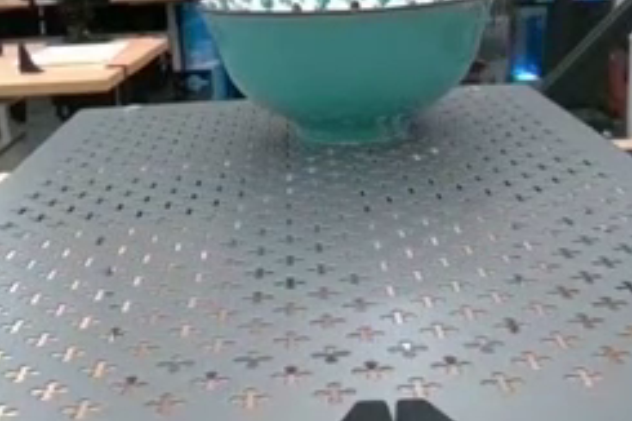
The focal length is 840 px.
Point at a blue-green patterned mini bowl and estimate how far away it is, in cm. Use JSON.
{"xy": [346, 50], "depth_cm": 30.8}
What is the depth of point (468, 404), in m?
0.151
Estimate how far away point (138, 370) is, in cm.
17.1
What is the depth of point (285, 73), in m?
0.321
